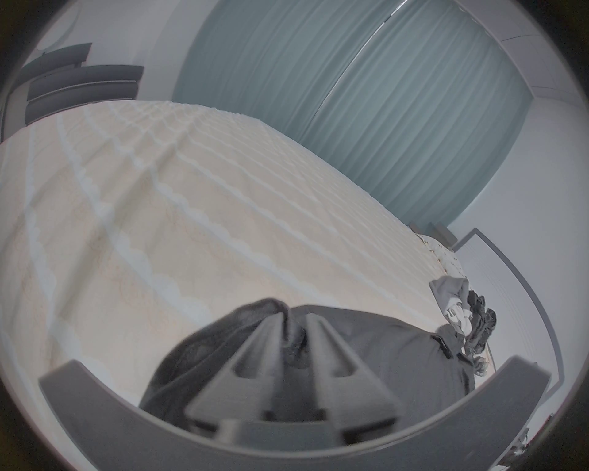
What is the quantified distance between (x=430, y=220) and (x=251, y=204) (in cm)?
188.7

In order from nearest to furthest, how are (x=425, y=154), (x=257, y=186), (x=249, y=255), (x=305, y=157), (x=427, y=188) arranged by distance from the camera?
(x=249, y=255), (x=257, y=186), (x=305, y=157), (x=425, y=154), (x=427, y=188)

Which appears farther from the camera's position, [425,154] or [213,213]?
[425,154]

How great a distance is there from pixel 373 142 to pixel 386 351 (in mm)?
1441

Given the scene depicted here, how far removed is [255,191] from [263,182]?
4.8cm

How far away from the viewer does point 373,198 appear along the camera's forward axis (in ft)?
3.235

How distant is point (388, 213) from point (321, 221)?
0.845m

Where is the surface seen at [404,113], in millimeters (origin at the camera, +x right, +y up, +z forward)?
(889, 975, 918)

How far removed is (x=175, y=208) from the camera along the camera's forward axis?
13.8 centimetres

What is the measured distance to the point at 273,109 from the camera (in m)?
1.153

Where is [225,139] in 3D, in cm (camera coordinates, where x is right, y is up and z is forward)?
(-17.1, 23.8, 34.5)

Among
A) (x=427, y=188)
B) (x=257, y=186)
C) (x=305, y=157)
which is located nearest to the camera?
(x=257, y=186)

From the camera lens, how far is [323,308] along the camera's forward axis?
13.9cm

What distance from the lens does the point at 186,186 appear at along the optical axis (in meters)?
0.167

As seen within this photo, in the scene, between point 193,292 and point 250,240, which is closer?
point 193,292

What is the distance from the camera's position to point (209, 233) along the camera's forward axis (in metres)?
0.144

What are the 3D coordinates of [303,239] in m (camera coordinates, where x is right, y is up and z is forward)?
(0.015, -0.006, 0.223)

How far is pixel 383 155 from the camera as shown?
1149 millimetres

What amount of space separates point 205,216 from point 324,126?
1.374 meters

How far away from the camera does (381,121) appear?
101.0 centimetres

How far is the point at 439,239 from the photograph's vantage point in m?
1.209

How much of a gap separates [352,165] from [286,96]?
0.820 metres

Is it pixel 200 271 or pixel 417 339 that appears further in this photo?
pixel 417 339
